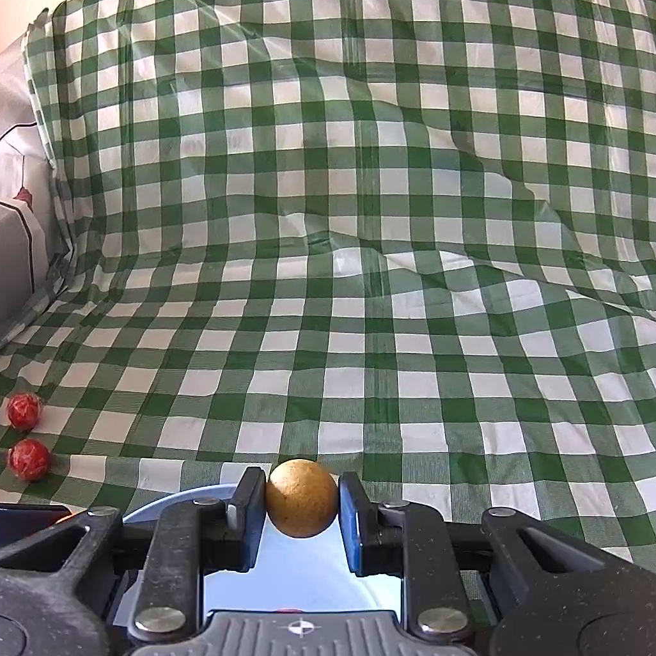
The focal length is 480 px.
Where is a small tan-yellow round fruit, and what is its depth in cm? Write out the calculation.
Pixel: (302, 497)
Endpoints: (302, 458), (302, 538)
Size in pixels = 538 - 458 = 80 px
Actual size ≈ 2.2 cm
Depth = focal length × actual size / size in pixels = 480 × 2.2 / 80 = 13.2 cm
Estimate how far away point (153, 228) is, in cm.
57.3
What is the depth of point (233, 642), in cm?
5.3
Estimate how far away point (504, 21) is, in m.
0.432
